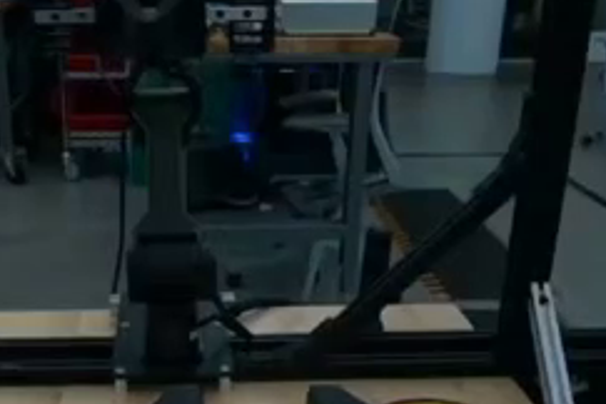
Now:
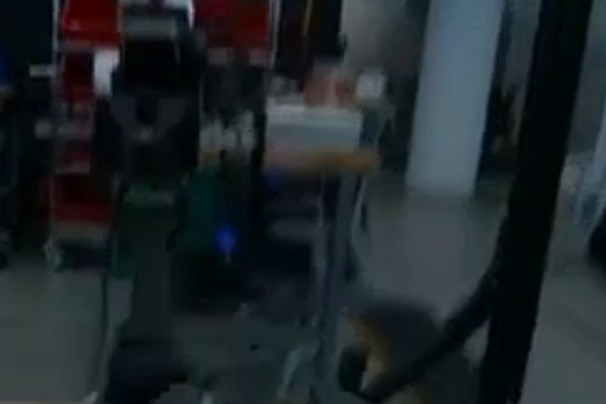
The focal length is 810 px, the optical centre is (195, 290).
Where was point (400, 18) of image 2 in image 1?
out of view
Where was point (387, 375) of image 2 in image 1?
[411, 262]
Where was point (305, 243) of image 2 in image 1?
[324, 134]
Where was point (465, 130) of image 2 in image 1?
[485, 8]
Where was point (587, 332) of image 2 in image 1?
out of view
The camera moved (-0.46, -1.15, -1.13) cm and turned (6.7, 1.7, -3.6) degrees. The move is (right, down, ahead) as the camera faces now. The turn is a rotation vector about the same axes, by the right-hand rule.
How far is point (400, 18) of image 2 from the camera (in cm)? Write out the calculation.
Same point in image 1: out of view, so can't triangulate
Estimated depth ~ 529.9 cm
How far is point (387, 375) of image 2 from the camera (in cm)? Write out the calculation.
Same point in image 1: (411, 262)
Lens distortion: small
Corrected for the turn = (411, 262) rotated by (-6.7, -1.7, 3.6) degrees = (385, 370)
Disparity in y = 370 - 375 = -5 px, too small to triangulate
Estimated depth ~ 82.1 cm
